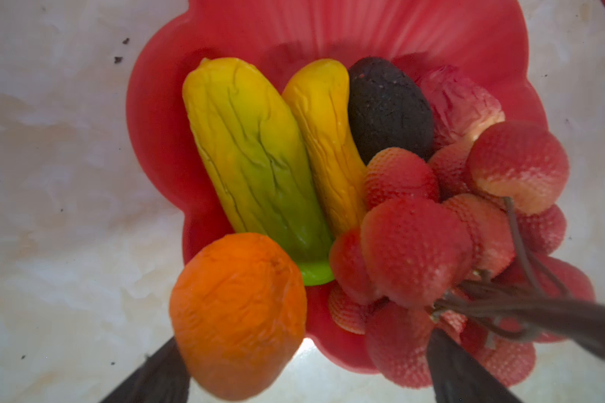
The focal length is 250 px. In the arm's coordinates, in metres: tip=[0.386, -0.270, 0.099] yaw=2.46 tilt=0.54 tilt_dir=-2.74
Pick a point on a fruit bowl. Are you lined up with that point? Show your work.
Fruit bowl: pixel (281, 20)
Going straight down, the gripper lands at: (308, 344)
Offset right in the picture: about 0.002 m
Offset up in the picture: about 0.155 m
Picture right, in the arm's axes = (cos(yaw), sin(yaw)) = (cos(2.46), sin(2.46)) = (-0.777, 0.630)
Picture up, in the arm's axes = (-sin(yaw), cos(yaw)) = (-0.630, -0.777)
Move = offset right * picture right + offset up * picture up = 0.002 * (-0.777, 0.630) + 0.155 * (-0.630, -0.777) = (-0.099, -0.119) m
New position = tip + move = (0.386, -0.270) + (-0.099, -0.119) = (0.287, -0.389) m
Distance to move = sqrt((-0.099)^2 + (-0.119)^2) = 0.155 m
Lined up (within 0.02 m)? 0.155 >= 0.02, so no
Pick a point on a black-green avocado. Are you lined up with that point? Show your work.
Black-green avocado: pixel (390, 111)
Going straight down, the gripper lands at: (308, 344)
Offset right in the picture: about 0.062 m
Offset up in the picture: about 0.099 m
Picture right, in the arm's axes = (cos(yaw), sin(yaw)) = (cos(2.46), sin(2.46)) = (-0.777, 0.630)
Picture up, in the arm's axes = (-sin(yaw), cos(yaw)) = (-0.630, -0.777)
Move = offset right * picture right + offset up * picture up = 0.062 * (-0.777, 0.630) + 0.099 * (-0.630, -0.777) = (-0.111, -0.038) m
New position = tip + move = (0.386, -0.270) + (-0.111, -0.038) = (0.275, -0.308) m
Distance to move = sqrt((-0.111)^2 + (-0.038)^2) = 0.117 m
Lined up (within 0.02 m)? 0.117 >= 0.02, so no
